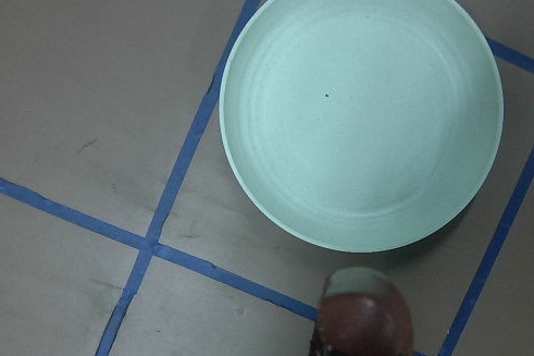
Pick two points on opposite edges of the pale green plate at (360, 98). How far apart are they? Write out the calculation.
Physical span ≈ 20.0 cm
Edge pixels: (220, 108), (501, 108)
Apparent span = 501 - 220 = 281 px
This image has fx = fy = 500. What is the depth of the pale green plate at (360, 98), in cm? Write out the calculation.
Depth = focal length * physical span / apparent span = 500 * 20.0 / 281 = 35.6 cm
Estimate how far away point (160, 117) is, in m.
0.371
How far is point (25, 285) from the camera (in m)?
0.374
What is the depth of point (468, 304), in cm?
38.7
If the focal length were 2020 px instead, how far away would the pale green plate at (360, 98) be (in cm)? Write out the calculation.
Depth = focal length * physical span / apparent span = 2020 * 20.0 / 281 = 143.8 cm
